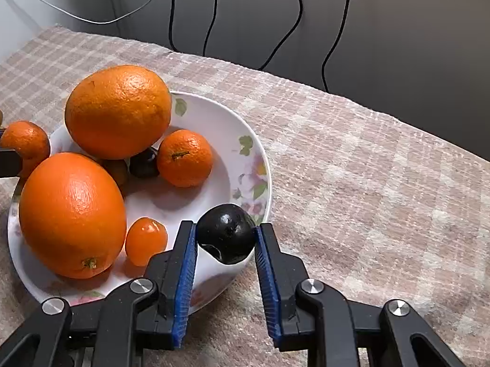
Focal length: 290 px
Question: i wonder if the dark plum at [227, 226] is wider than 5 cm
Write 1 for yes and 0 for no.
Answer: 0

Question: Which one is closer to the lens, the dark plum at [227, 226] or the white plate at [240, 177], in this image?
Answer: the dark plum

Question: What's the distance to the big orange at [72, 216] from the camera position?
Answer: 12.3 cm

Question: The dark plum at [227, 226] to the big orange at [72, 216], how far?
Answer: 7.4 cm

